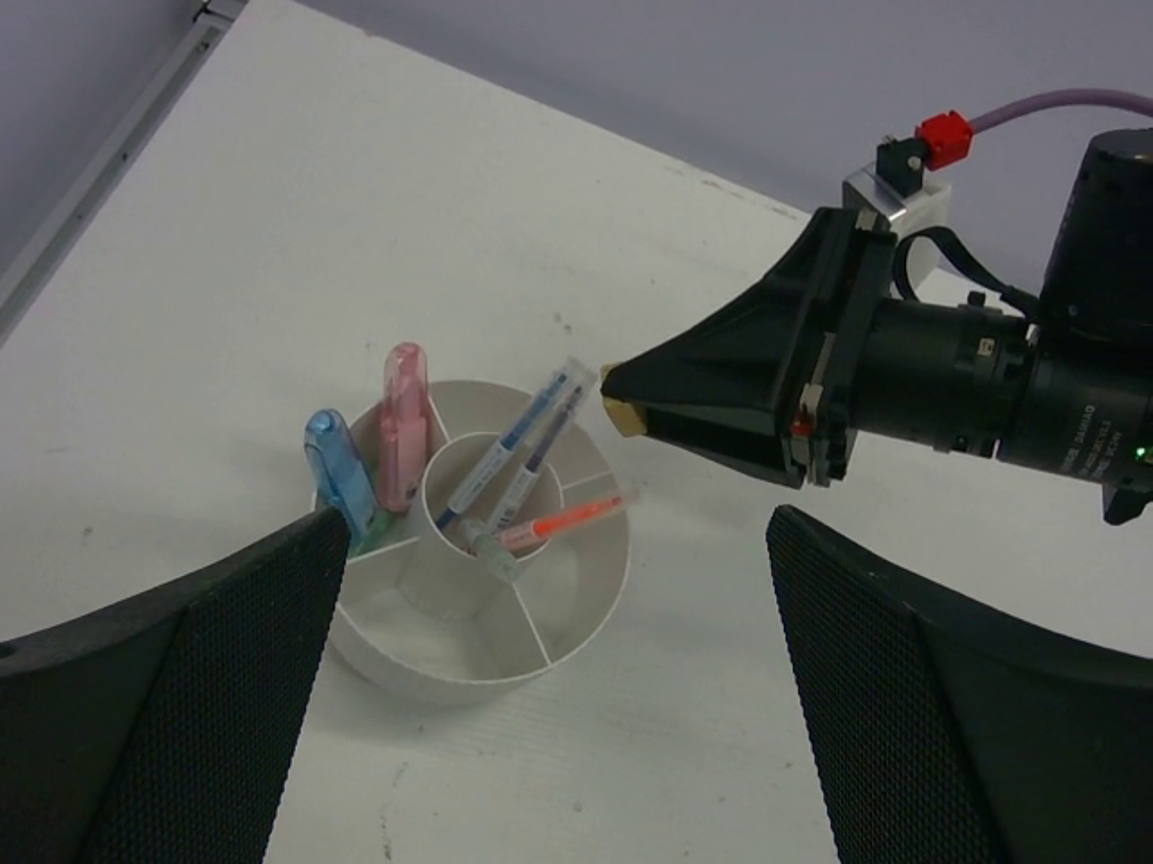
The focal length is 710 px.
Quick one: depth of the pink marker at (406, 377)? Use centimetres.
31.8
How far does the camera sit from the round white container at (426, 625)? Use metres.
0.359
